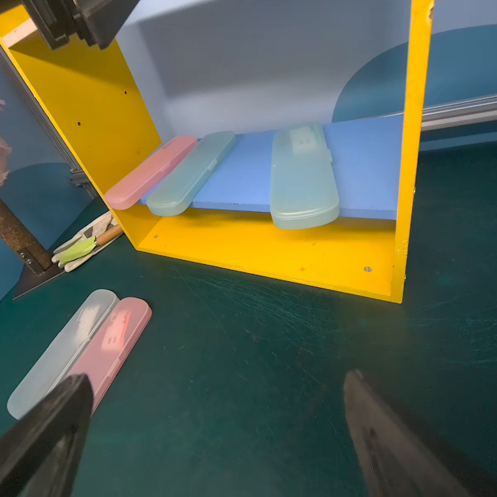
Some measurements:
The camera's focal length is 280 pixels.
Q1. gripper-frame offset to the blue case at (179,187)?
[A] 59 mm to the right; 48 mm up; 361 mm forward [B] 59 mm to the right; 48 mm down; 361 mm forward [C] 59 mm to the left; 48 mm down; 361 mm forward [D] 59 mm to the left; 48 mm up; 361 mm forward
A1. [C] 59 mm to the left; 48 mm down; 361 mm forward

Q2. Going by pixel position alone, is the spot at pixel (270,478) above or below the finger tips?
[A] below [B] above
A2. [A] below

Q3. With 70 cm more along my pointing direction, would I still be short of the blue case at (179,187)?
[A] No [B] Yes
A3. [A] No

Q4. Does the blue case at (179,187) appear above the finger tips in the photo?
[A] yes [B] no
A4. [A] yes

